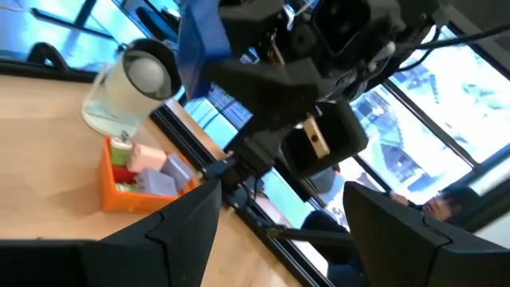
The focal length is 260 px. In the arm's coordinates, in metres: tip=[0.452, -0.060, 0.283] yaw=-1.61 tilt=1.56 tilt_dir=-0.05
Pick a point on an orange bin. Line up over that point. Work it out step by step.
Orange bin: at (119, 195)
Going straight down, the gripper lands: below the picture
Offset right in the picture ≈ -0.053 m
Offset up in the picture ≈ 0.201 m
Picture right, in the arm's axes = (cos(yaw), sin(yaw)) = (cos(-1.61), sin(-1.61)) = (-0.039, -0.999)
Picture up, in the arm's axes = (-sin(yaw), cos(yaw)) = (0.999, -0.039)
Move = offset right × picture right + offset up × picture up = -0.053 × (-0.039, -0.999) + 0.201 × (0.999, -0.039) = (0.203, 0.045) m
Target = tip + move = (0.452, -0.060) + (0.203, 0.045) = (0.655, -0.015) m
Distance to move = √(0.203² + 0.045²) = 0.208 m
Lined up already (within 0.02 m)? 0.208 ≥ 0.02, so no
